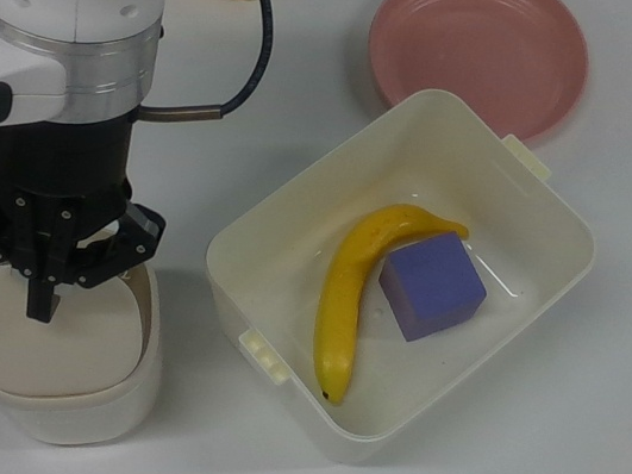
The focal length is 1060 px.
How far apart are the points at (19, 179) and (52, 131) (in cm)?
3.6
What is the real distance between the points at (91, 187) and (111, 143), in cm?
2.7
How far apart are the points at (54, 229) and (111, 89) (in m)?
0.116
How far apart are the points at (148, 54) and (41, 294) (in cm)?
19.2
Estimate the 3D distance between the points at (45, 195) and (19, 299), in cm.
12.6
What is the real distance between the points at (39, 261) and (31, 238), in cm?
3.3
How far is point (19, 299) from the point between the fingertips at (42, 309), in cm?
1.8
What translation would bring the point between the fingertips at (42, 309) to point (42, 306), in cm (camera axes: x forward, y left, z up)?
-1.9, -0.4, 0.3
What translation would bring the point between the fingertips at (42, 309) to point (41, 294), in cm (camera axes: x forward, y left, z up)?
-2.6, -0.5, 1.1
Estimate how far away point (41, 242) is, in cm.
62.1
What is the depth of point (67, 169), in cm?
52.2
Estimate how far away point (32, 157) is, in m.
0.517
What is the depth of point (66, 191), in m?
0.532
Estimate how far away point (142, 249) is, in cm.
57.9
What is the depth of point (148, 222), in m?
0.591
